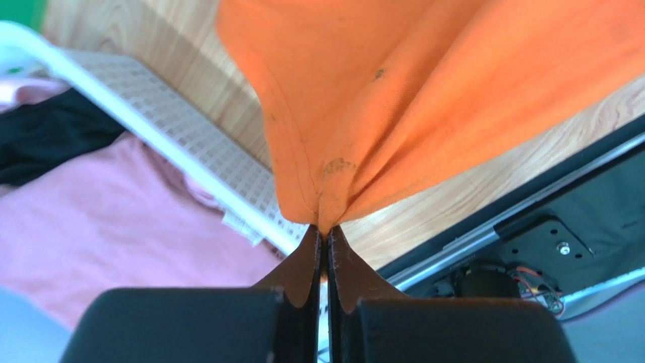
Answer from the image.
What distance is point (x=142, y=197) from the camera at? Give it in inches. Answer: Looks like 9.8 in.
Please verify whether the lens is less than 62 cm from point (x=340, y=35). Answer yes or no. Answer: yes
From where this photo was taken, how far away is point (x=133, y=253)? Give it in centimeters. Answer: 31.2 cm, roughly.
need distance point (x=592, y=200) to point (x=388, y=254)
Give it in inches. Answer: It comes to 7.9 in.
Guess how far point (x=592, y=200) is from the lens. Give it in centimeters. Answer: Roughly 29.2 cm.
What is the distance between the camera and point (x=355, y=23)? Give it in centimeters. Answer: Depth: 25.5 cm.
